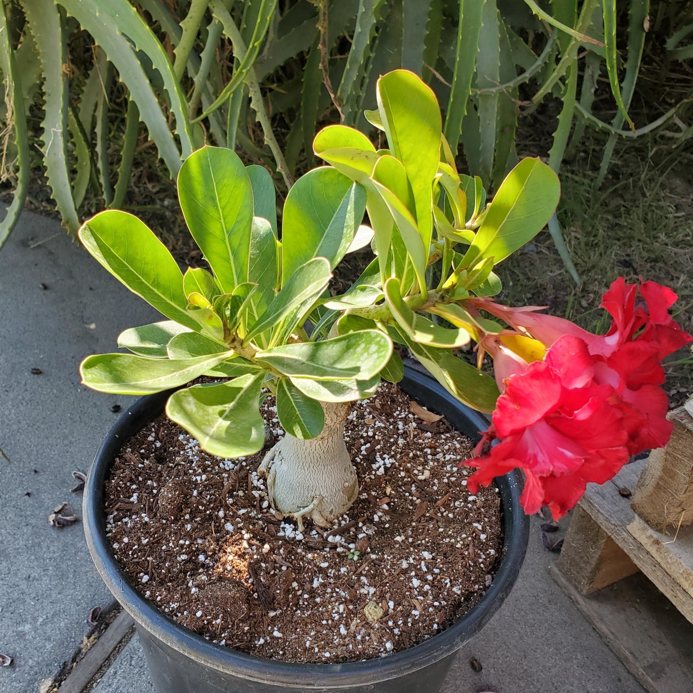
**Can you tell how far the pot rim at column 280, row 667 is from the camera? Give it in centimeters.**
65.8 centimeters

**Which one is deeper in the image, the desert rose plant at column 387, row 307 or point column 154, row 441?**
Point column 154, row 441

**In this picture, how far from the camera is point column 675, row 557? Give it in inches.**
30.7 inches

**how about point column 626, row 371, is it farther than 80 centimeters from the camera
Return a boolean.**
False

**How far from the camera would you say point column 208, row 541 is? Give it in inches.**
30.1 inches

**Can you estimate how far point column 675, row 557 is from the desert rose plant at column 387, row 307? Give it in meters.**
0.334 meters

